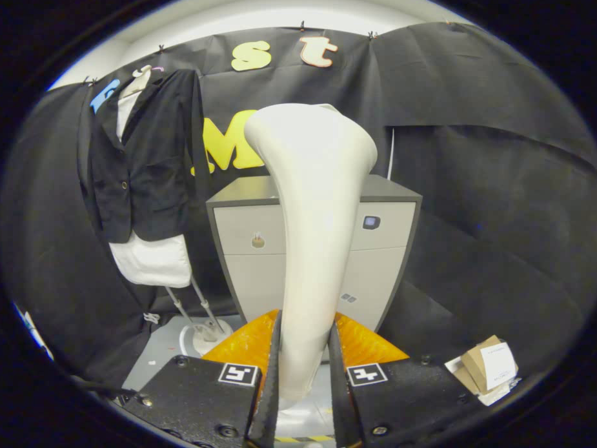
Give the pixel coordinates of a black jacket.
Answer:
[146, 161]

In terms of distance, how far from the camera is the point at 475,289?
0.321 metres

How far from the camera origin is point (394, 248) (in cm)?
25.7

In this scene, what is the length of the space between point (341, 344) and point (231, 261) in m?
0.189

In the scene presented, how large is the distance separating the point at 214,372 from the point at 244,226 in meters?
0.189

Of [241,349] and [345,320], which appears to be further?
[345,320]

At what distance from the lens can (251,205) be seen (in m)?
0.224

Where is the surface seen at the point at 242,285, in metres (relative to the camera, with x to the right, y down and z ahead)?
(-0.074, 0.092, 0.258)

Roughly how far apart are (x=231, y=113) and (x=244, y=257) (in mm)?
474

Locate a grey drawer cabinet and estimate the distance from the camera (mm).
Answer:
(392, 252), 259 mm

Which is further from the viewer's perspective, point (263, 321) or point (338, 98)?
point (338, 98)

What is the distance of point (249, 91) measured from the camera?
452 mm

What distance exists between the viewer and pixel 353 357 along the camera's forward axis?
76 millimetres

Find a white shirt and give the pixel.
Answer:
(153,262)

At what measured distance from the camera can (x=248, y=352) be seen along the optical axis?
81 millimetres

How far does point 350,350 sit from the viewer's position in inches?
3.30

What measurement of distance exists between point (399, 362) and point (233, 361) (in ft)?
0.239

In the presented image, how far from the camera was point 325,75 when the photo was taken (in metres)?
0.473

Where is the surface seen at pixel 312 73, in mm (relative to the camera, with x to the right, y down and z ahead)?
(35, -524, 465)
